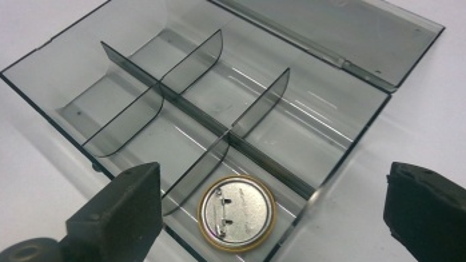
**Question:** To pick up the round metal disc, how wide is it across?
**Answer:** 4.2cm

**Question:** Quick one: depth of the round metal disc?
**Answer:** 16.3cm

